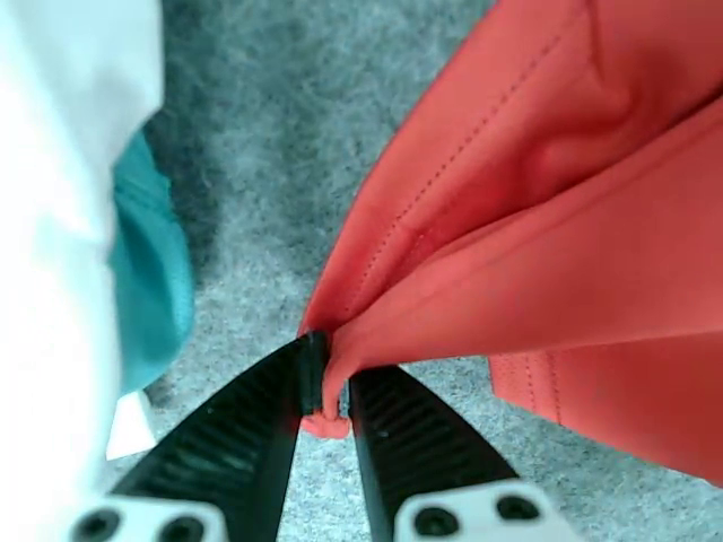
- What is the distance between the camera and the white shirt at (58, 226)?
- 6.6 cm
- Guess how far the spot at (294, 524) is from the lens.
- 18.5 cm
- Taking depth into account, what's the distance between the spot at (294, 524) and the white shirt at (58, 226)?
- 15.6 cm
- Guess how far the spot at (260, 151) is from the lens.
- 11.3 cm
- Tell me: the spot at (580, 215) or the spot at (209, 484), which is nearer the camera?
- the spot at (209, 484)
- If you stretched a string from the spot at (209, 484) straight to the spot at (580, 215), how long would it be?
- 8.4 cm
